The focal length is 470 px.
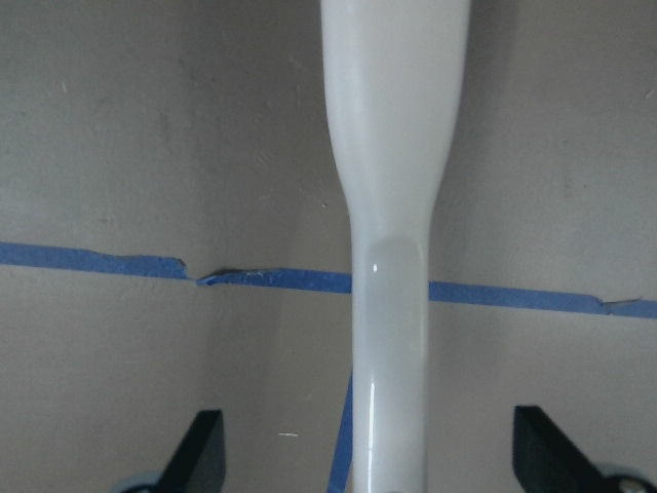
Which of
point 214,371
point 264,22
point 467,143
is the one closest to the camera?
point 264,22

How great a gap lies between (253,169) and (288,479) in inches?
6.71

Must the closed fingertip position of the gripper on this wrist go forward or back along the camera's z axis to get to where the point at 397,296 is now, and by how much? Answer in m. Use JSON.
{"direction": "back", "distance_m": 0.019}

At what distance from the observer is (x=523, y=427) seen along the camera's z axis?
13.8 centimetres

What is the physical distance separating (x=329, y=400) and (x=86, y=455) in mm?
125

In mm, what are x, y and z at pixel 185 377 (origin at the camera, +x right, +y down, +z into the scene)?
(-70, 63, 222)

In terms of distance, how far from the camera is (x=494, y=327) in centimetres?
22.4

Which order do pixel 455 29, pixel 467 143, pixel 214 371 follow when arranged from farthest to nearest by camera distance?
pixel 214 371
pixel 467 143
pixel 455 29

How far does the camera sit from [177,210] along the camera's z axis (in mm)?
189

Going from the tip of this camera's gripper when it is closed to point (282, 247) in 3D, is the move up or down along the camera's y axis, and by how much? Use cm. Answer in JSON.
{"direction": "up", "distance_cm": 5.9}

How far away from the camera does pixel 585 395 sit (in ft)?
0.811

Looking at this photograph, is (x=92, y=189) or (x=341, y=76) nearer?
(x=341, y=76)

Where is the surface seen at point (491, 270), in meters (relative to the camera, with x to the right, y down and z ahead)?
(0.070, 0.012, 0.211)

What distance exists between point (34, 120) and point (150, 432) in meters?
0.153

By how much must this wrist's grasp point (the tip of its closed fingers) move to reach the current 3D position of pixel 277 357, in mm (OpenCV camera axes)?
(-37, -6, 62)

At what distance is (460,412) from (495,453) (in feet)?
0.128

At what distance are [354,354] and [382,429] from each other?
0.94 inches

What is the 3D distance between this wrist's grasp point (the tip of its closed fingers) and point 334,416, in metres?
0.085

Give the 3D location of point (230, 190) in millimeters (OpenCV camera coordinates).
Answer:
(-41, -21, 187)

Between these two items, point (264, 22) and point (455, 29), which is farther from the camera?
point (264, 22)

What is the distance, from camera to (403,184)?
13.4 centimetres

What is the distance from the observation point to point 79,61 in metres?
0.164

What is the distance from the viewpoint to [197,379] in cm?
22.3

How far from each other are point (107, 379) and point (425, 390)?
0.499ft

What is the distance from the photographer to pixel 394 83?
0.408 ft

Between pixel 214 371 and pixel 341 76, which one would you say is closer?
pixel 341 76

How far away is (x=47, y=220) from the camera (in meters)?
0.186
